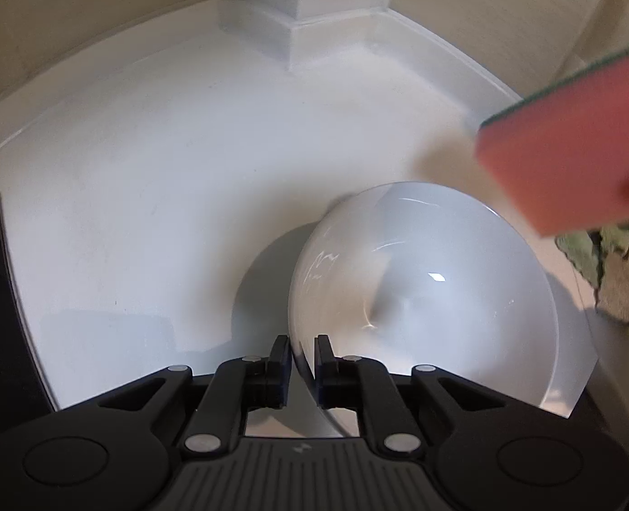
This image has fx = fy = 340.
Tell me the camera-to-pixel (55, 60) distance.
~24.9 centimetres
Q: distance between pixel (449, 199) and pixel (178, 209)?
~19.0 centimetres
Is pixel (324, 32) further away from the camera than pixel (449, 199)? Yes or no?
yes
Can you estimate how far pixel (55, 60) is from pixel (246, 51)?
~23.3 centimetres
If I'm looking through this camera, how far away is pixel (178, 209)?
~24.3 centimetres
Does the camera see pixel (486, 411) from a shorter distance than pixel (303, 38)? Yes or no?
yes
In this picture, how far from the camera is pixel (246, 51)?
~34.9 centimetres
